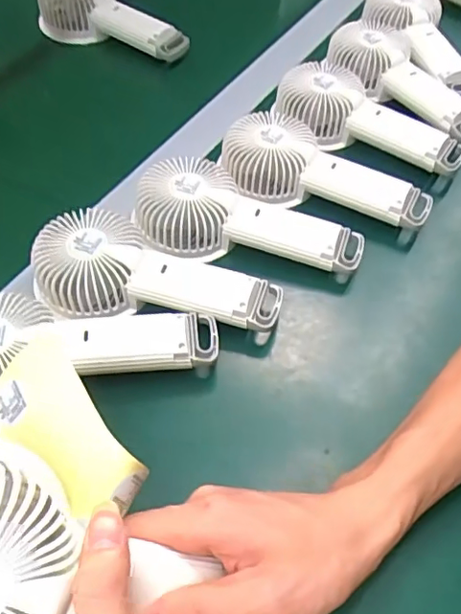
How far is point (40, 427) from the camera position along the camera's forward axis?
0.832 feet

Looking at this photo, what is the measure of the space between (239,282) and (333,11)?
0.457m

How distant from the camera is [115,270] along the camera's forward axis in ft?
1.256

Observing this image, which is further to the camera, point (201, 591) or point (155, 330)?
point (155, 330)

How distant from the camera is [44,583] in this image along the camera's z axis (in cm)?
20.2

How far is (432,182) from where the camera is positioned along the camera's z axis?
1.629ft

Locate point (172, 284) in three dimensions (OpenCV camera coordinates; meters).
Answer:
(-0.039, -0.015, 0.381)

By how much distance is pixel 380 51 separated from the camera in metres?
0.543

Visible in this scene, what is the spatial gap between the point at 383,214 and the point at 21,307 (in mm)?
282

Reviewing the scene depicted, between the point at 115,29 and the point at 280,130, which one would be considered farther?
the point at 115,29

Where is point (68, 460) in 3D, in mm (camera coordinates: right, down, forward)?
(-73, 69, 246)

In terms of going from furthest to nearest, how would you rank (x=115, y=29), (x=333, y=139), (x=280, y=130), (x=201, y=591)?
(x=115, y=29) → (x=333, y=139) → (x=280, y=130) → (x=201, y=591)

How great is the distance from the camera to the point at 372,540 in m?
0.255

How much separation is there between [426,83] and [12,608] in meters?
0.538

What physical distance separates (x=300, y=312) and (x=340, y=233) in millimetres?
68

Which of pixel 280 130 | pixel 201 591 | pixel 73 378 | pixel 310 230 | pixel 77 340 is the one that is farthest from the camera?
pixel 280 130

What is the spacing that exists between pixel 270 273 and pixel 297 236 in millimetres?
37

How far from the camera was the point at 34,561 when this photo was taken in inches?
8.02

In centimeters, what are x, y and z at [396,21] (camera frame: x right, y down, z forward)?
(17.7, -30.4, 60.2)

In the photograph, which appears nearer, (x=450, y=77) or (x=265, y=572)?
(x=265, y=572)

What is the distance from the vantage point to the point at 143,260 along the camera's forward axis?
0.389 metres

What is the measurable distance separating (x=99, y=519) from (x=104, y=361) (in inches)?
5.56

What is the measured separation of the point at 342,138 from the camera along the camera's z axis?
51.1 cm
